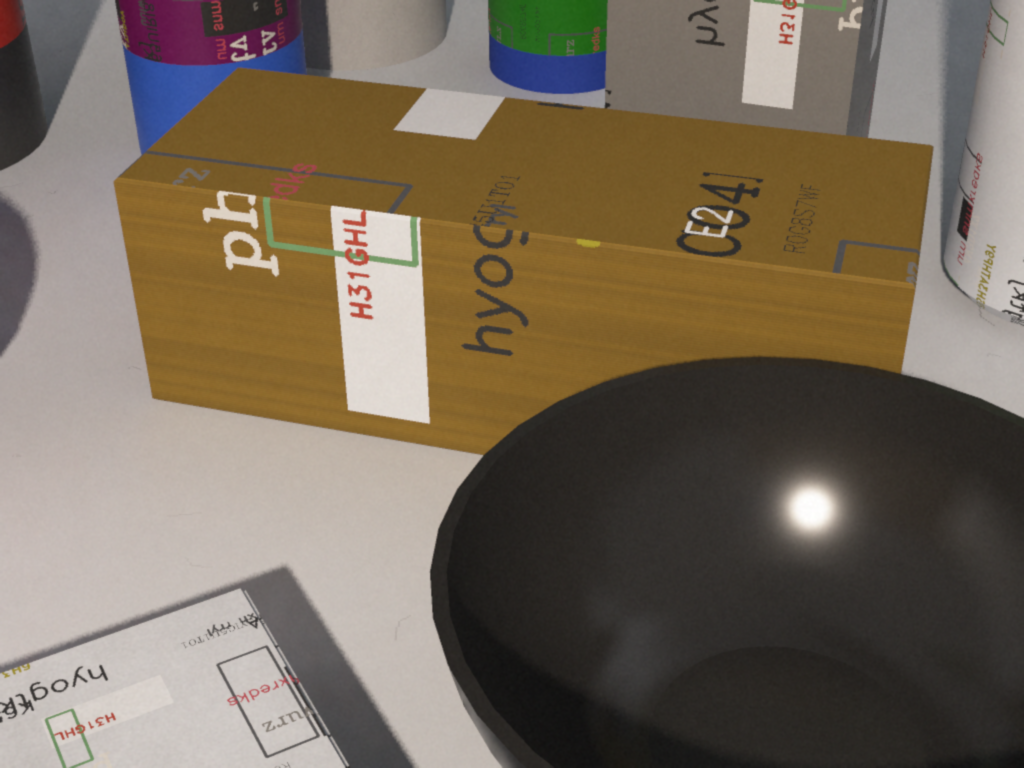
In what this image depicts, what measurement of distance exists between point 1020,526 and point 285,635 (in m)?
0.155

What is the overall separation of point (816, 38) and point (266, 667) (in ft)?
0.797

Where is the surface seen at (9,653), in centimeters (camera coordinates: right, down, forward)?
(-10.7, 5.8, 31.8)

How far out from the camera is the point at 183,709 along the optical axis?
0.268 m

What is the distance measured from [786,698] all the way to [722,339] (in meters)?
0.081

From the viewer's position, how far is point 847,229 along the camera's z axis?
0.332 meters

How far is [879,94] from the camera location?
54.9cm

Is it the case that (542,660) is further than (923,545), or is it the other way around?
(923,545)

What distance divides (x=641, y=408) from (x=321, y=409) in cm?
9.9

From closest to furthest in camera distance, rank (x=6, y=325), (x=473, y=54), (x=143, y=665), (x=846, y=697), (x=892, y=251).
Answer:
(x=143, y=665) < (x=846, y=697) < (x=892, y=251) < (x=6, y=325) < (x=473, y=54)

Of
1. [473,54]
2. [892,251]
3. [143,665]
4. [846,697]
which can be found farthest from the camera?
[473,54]

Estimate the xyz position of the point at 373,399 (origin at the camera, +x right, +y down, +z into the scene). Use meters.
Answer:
(-0.035, 0.004, 0.372)

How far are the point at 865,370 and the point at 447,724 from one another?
11.4cm

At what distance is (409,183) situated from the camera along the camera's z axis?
0.352 m

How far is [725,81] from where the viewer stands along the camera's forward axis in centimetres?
43.3

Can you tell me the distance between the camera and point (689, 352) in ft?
1.108

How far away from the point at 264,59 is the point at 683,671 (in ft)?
0.878

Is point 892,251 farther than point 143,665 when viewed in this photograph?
Yes

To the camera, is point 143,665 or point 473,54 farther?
point 473,54

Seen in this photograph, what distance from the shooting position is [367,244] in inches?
13.62

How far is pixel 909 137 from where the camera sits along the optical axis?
1.705 ft

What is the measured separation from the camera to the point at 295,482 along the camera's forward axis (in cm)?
36.5

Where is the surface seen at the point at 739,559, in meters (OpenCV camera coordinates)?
(0.049, 0.038, 0.322)
